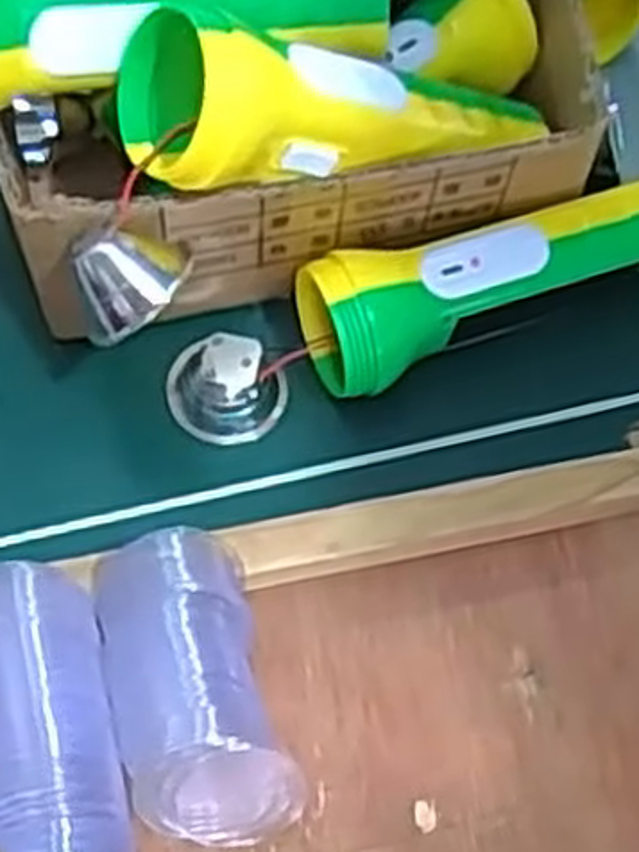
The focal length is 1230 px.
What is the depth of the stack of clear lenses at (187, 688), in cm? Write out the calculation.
Endpoints: (144, 536), (240, 848)
Actual size ≈ 10.8 cm
Size in pixels = √((240 − 144)² + (848 − 536)²) = 326 px
Depth = focal length × actual size / size in pixels = 1230 × 10.8 / 326 = 40.7 cm
